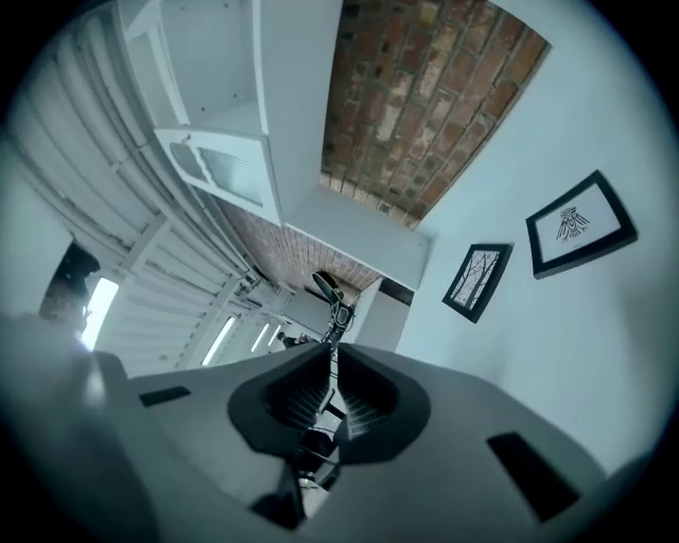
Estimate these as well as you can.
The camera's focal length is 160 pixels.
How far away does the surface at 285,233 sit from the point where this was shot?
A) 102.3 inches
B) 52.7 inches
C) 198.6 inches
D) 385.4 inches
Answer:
B
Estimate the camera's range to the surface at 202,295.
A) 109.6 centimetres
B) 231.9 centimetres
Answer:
B
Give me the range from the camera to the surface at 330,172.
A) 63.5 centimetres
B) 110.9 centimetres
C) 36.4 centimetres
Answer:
A
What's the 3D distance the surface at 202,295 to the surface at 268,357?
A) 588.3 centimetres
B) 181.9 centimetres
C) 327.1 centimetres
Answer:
C
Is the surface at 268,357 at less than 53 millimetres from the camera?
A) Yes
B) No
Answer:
B
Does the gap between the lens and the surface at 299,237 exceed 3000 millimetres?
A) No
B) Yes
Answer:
A
